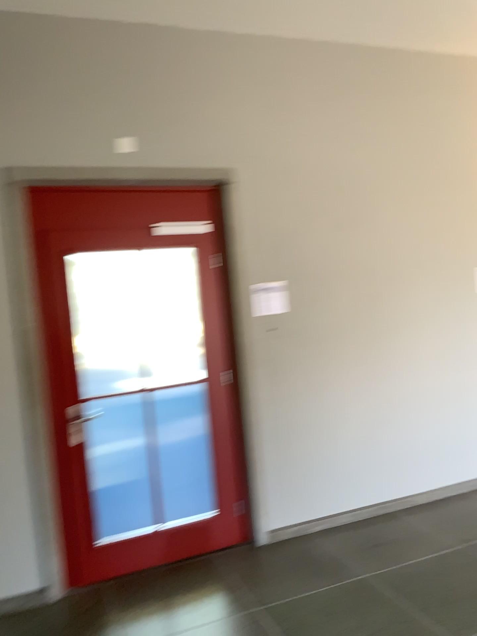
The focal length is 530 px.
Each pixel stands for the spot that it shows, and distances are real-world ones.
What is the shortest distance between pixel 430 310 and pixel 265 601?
2330 mm

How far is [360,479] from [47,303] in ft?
7.99

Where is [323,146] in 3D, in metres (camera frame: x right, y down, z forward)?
(0.60, -1.14, 3.70)

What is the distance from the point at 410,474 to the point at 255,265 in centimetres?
194

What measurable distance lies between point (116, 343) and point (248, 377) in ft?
2.88

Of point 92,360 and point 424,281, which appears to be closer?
point 92,360

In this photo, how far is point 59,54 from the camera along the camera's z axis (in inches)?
122

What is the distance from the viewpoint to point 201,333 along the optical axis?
345cm

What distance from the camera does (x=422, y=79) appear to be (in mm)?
3994

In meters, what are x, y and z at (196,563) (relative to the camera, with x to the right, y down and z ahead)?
(-0.25, 1.54, 3.24)

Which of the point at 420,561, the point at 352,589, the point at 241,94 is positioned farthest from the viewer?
the point at 241,94

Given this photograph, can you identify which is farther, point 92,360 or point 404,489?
point 404,489

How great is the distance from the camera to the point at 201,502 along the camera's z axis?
11.3 feet

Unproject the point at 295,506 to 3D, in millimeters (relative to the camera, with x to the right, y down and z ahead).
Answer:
(394, 1323, 3590)

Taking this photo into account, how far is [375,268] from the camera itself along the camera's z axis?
3.83 metres

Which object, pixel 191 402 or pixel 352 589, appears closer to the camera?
pixel 352 589

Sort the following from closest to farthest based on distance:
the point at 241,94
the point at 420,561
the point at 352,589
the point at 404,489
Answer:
the point at 352,589, the point at 420,561, the point at 241,94, the point at 404,489

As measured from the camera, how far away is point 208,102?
11.2 feet

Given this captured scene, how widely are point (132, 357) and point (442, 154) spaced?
2.77 metres

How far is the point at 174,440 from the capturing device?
3379 mm

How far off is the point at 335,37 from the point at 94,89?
1.72 meters

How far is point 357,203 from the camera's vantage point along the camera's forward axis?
379 cm

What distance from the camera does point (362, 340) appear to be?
3.79 metres
